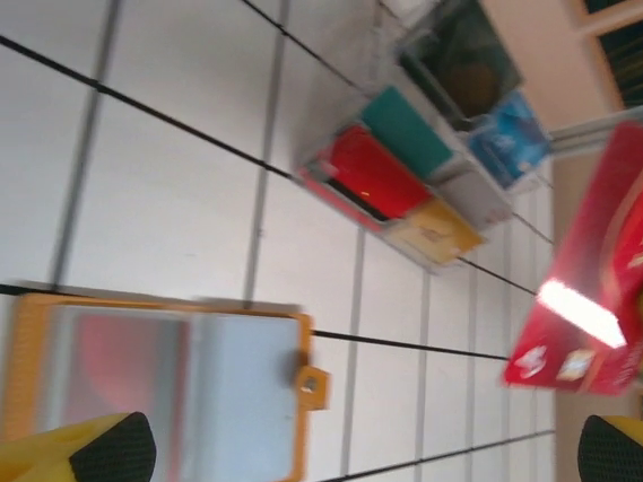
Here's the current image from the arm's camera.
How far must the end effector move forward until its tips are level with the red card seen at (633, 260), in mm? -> Something like 55 millimeters.
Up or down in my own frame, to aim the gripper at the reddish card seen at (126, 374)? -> The gripper should go down.
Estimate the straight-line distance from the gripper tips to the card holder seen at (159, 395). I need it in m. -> 0.152 meters in a straight line.
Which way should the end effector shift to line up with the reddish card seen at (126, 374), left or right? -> From what I can see, left.
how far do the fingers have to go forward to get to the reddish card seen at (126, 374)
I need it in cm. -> Around 8.9 centimeters forward.
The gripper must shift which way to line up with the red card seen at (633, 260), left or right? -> I'd say right.
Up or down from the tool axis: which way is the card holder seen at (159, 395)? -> It's down in the gripper's frame.
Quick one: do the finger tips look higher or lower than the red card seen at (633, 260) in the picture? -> In the picture, the finger tips appear lower than the red card seen at (633, 260).
